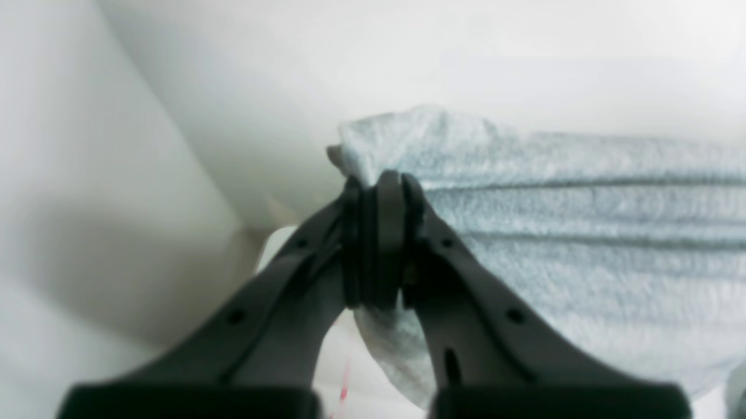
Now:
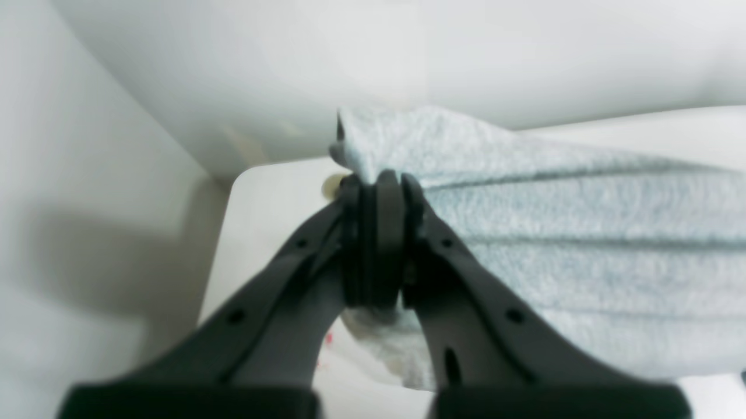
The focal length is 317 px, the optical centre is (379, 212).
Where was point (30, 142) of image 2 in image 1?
[115, 183]
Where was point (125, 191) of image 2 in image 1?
[176, 231]
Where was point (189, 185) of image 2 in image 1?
[228, 231]
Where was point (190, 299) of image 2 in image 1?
hidden
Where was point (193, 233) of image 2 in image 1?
[222, 275]
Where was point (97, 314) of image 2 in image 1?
[128, 342]
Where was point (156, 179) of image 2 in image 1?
[203, 223]
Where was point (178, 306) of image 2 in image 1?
hidden
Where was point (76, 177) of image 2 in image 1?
[142, 215]
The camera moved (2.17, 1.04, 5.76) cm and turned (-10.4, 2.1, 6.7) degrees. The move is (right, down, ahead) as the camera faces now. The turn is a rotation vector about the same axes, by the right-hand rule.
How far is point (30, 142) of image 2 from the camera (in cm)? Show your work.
Match in image 1: (115, 183)
Lens distortion: too large to triangulate
Depth ~ 42.0 cm
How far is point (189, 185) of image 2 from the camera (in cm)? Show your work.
Match in image 1: (228, 231)
Lens distortion: small
Without the rotation = (228, 231) rotated by (10.4, -2.1, -6.7) degrees = (213, 192)
Shift in x = 213 - 189 = 24 px
Pixels from centre = 213 - 379 = -166 px
Depth = (focal length * move right - pixels from centre * move ahead) / shift = (317 * 2.17 - (-166) * 5.76) / 24 = (687.89 - (-956.16)) / 24 = 1644.05 / 24 = 68.5 cm
